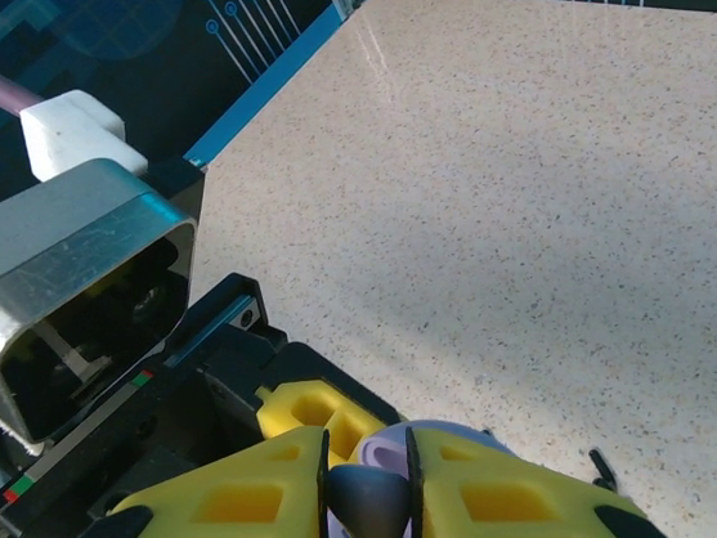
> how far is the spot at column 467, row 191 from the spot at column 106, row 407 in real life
The distance from the spot at column 106, row 407 to the spot at column 467, row 191 is 395 millimetres.
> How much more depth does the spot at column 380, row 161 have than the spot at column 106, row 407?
The difference in camera distance, the spot at column 380, row 161 minus the spot at column 106, row 407, is 408 millimetres.
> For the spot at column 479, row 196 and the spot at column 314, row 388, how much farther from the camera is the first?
The spot at column 479, row 196 sits deeper in the scene than the spot at column 314, row 388, by 322 millimetres.
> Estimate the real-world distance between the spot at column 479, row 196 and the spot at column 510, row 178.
Measured point to point, the spot at column 479, row 196 and the spot at column 510, row 178 are 32 millimetres apart.
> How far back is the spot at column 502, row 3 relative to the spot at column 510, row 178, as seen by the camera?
The distance from the camera to the spot at column 502, row 3 exceeds that to the spot at column 510, row 178 by 143 millimetres.
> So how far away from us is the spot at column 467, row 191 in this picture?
The camera's distance to the spot at column 467, row 191 comes out to 468 millimetres.
